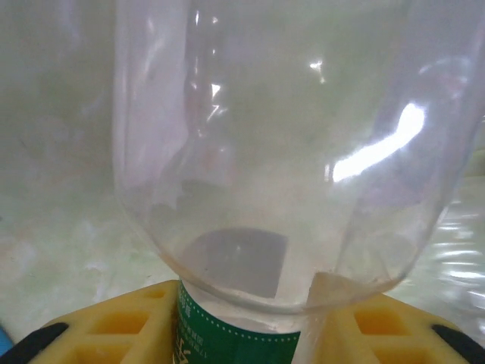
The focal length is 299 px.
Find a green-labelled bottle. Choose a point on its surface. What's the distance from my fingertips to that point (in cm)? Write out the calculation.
Where the fingertips would meet: pixel (245, 275), depth ≈ 9.5 cm
Green-labelled bottle: pixel (258, 151), depth ≈ 17.9 cm
Forward = object depth - fingertip depth = 17.9 - 9.5 = 8.4 cm
Right of the fingertips ≈ 0.8 cm
Down from the fingertips ≈ -4.8 cm
Total distance = √(forward² + right² + down²) = √(8.4² + 0.8² + (-4.8)²) = 9.7 cm
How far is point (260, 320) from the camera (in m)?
0.06
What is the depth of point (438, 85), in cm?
18.2
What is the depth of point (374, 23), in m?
0.18
